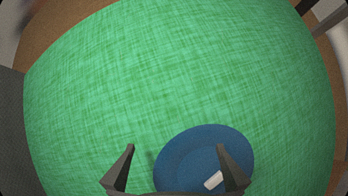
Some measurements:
gripper line to the plate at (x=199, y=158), vertical (wrist cam) (centimeters)	4.3 down
the plate left-right relation to gripper	right
fingertip advance needed to reach the plate (centimeters)	1.4
